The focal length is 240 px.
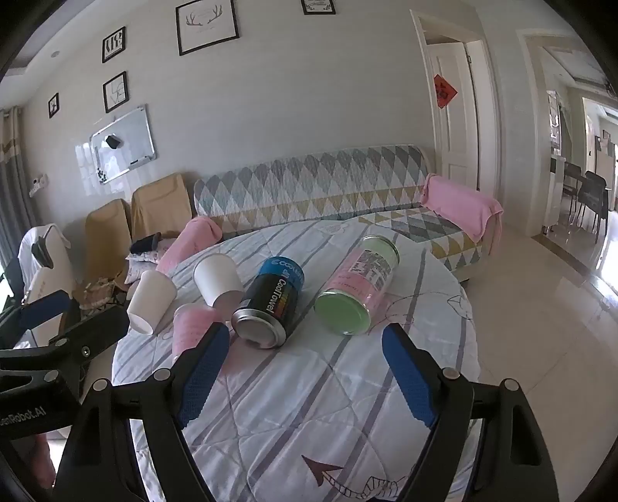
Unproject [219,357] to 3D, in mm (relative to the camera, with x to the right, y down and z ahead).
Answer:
(-40, 44, 102)

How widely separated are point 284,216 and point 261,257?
40.07 inches

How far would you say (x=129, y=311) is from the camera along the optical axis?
0.918 ft

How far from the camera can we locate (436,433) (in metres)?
0.047

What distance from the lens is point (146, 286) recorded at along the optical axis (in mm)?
318

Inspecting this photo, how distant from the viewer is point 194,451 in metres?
0.153

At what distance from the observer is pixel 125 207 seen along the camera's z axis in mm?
1422

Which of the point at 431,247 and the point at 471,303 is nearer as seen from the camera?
the point at 431,247

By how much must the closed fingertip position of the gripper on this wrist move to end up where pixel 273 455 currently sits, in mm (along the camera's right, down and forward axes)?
(-28, 125, 23)

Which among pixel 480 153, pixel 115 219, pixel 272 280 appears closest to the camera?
pixel 272 280

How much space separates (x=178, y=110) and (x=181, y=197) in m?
0.636

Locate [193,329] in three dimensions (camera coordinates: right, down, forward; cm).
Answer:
(-12.0, 7.0, 23.0)

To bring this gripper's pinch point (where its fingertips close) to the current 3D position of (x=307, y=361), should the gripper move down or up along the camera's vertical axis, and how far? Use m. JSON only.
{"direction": "down", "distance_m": 0.067}

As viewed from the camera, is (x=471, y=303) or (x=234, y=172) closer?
(x=471, y=303)

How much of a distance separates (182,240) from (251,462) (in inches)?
44.45

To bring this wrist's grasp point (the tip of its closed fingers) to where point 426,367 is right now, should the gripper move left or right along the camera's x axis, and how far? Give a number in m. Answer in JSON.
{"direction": "right", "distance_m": 0.045}

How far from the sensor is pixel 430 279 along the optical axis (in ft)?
1.036

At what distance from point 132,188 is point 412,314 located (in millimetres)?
1929

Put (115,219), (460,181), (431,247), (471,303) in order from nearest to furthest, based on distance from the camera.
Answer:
(431,247)
(471,303)
(115,219)
(460,181)

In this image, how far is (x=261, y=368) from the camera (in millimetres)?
241

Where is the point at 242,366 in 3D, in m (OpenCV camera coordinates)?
(-0.070, 0.115, 0.246)

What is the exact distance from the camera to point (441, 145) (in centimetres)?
157.7

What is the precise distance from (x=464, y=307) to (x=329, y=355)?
18.9 cm

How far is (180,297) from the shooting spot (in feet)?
1.253

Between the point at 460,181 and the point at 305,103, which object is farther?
the point at 460,181

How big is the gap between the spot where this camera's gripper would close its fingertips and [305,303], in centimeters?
19.6

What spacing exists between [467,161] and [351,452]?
2957mm
